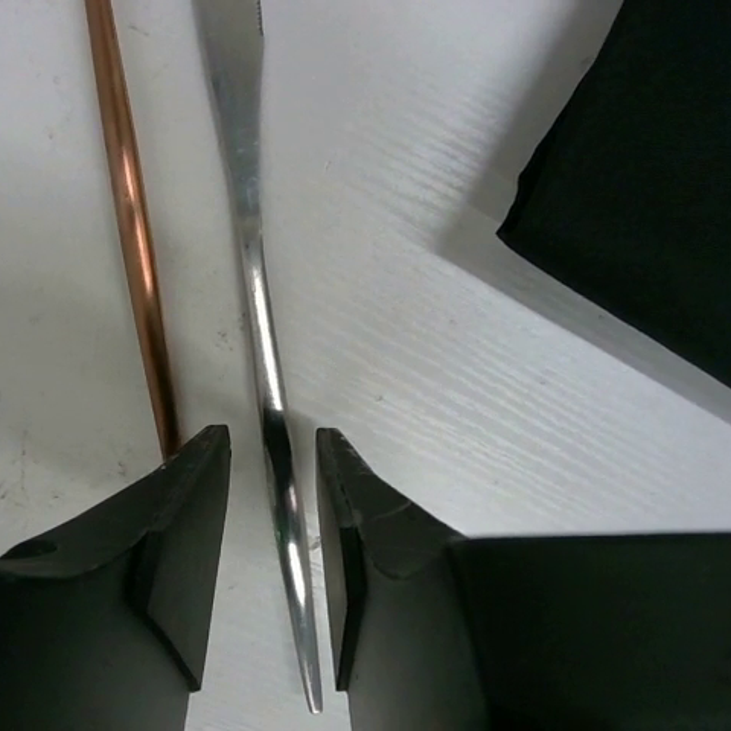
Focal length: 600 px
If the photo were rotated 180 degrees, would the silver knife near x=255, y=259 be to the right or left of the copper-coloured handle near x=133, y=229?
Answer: Left
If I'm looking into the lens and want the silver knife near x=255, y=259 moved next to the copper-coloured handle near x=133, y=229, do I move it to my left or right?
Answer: Right
